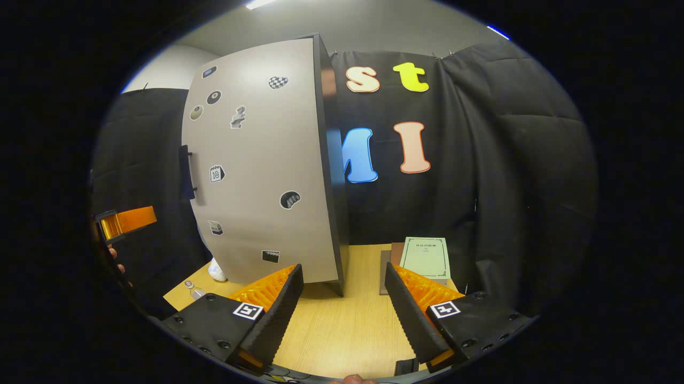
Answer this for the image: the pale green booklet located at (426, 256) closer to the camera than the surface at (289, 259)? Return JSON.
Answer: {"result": false}
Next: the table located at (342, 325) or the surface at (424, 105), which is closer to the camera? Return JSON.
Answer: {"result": "table located at (342, 325)"}
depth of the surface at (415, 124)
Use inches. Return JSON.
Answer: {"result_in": 29.9}
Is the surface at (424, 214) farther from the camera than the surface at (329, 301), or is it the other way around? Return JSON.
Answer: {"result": "surface at (424, 214)"}
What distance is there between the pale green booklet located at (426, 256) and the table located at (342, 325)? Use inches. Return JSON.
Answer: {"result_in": 14.7}
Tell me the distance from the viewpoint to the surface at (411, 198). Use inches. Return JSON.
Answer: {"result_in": 32.8}
